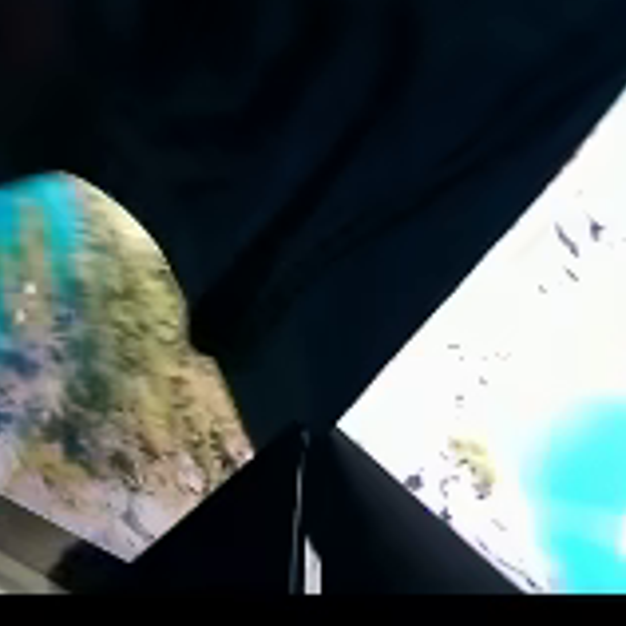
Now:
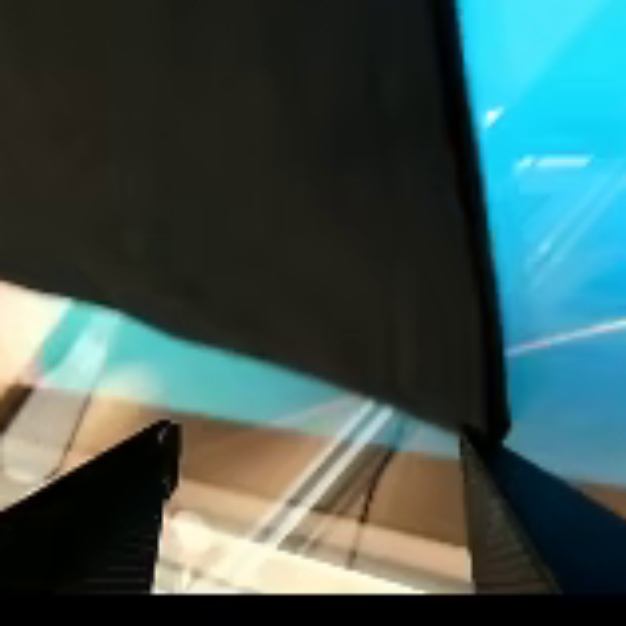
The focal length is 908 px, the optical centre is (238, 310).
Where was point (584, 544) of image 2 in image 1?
on the gripper
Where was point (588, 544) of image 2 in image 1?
on the gripper
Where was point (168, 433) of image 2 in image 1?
on the gripper
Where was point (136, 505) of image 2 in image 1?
on the gripper
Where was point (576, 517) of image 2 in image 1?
on the gripper
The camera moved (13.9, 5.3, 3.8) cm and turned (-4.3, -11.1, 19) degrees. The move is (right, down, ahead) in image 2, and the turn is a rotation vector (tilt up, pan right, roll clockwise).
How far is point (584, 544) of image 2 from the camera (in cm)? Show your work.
In image 1: it moves with the camera, so can't triangulate
Depth by eye: about 11.6 cm
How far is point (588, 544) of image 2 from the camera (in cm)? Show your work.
In image 1: it moves with the camera, so can't triangulate
Depth by eye: about 11.6 cm
